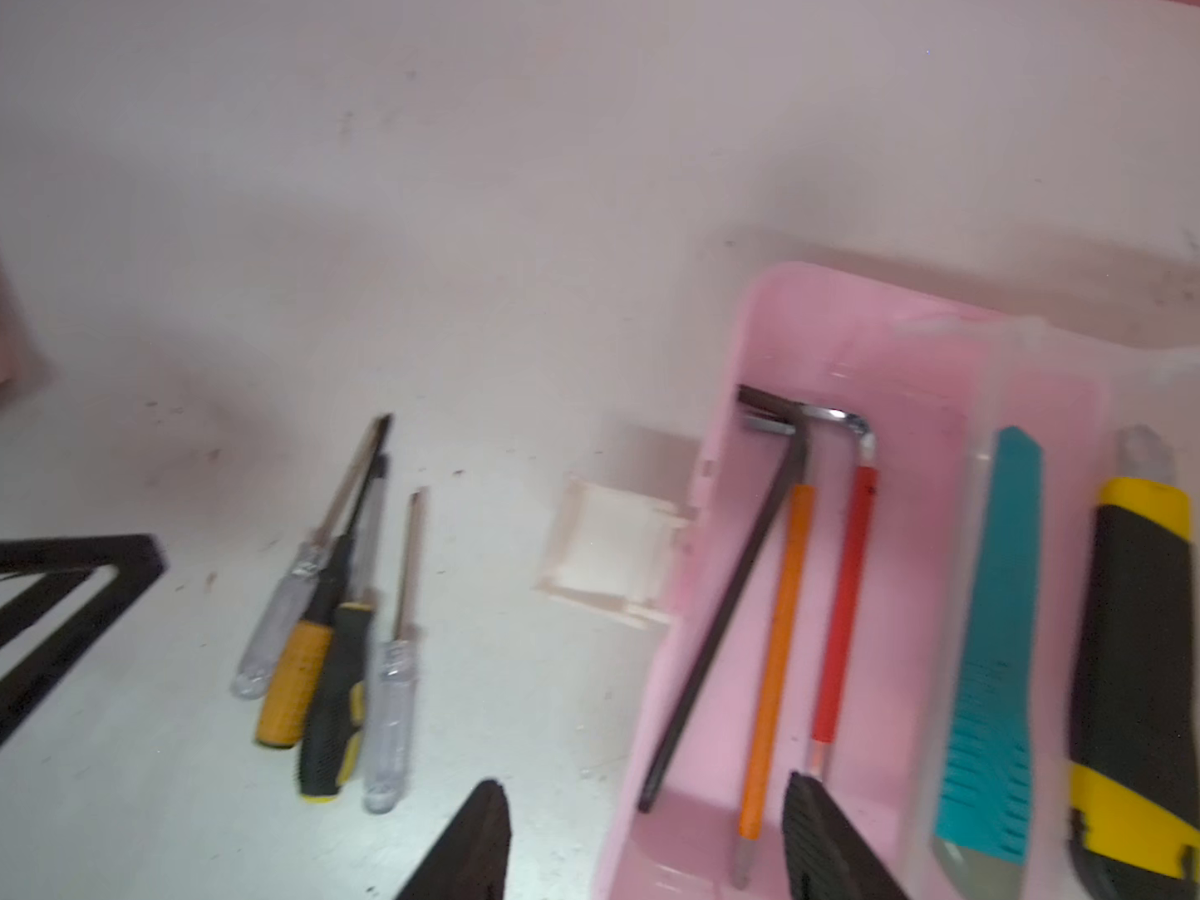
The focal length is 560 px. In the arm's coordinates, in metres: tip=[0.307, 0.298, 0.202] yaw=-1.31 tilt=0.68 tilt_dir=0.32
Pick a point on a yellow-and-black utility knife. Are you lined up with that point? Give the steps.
Yellow-and-black utility knife: pixel (1137, 844)
Where the gripper would land, going straight down: (649, 685)
Gap right in the picture ≈ 0.158 m
Gap up in the picture ≈ -0.037 m
Picture right, in the arm's axes = (cos(yaw), sin(yaw)) = (cos(-1.31), sin(-1.31)) = (0.258, -0.966)
Picture up, in the arm's axes = (-sin(yaw), cos(yaw)) = (0.966, 0.258)
Move = gap right × picture right + gap up × picture up = 0.158 × (0.258, -0.966) + (-0.037) × (0.966, 0.258) = (0.005, -0.162) m
New position = tip + move = (0.307, 0.298) + (0.005, -0.162) = (0.312, 0.136) m
Distance to move = √(0.005² + (-0.162)²) = 0.162 m
Lined up (within 0.02 m)? 0.162 ≥ 0.02, so no
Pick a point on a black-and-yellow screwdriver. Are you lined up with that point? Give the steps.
Black-and-yellow screwdriver: pixel (328, 754)
Where the gripper would land, going straight down: (649, 685)
Gap right in the picture ≈ -0.148 m
Gap up in the picture ≈ -0.027 m
Picture right, in the arm's axes = (cos(yaw), sin(yaw)) = (cos(-1.31), sin(-1.31)) = (0.258, -0.966)
Picture up, in the arm's axes = (-sin(yaw), cos(yaw)) = (0.966, 0.258)
Move = gap right × picture right + gap up × picture up = -0.148 × (0.258, -0.966) + (-0.027) × (0.966, 0.258) = (-0.064, 0.136) m
New position = tip + move = (0.307, 0.298) + (-0.064, 0.136) = (0.243, 0.434) m
Distance to move = √((-0.064)² + 0.136²) = 0.150 m
Lined up (within 0.02 m)? 0.150 ≥ 0.02, so no
